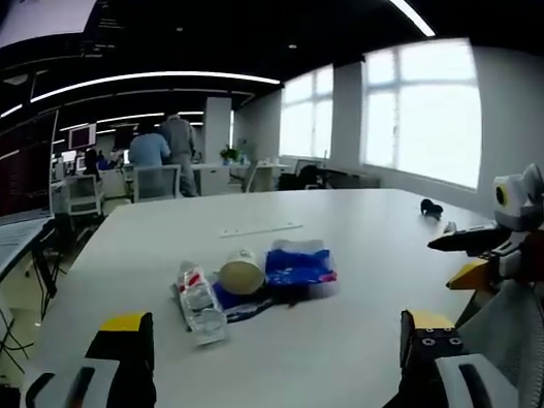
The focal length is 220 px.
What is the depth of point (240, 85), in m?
4.719
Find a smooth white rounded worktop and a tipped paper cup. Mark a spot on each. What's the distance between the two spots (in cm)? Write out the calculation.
Smooth white rounded worktop: at (362, 304), depth ≈ 35.9 cm
Tipped paper cup: at (242, 272), depth ≈ 35.3 cm
Offset in the image plane ≈ 22.7 cm
Depth offset = 35.9 − 35.3 = 0.6 cm
Distance = √(offset in the image plane² + depth offset²) = √(22.7² + 0.6²) = 22.7 cm
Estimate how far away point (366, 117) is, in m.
2.662
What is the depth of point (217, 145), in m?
5.380
